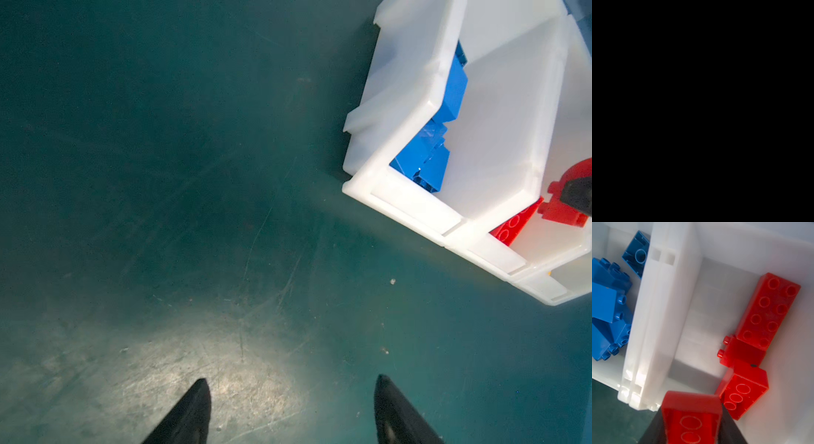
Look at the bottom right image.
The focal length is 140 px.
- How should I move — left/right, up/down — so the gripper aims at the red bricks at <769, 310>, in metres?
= right: 0.079, up: 0.049
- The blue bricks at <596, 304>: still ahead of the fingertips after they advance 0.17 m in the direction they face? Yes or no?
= no
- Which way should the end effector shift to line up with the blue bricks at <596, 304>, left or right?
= left
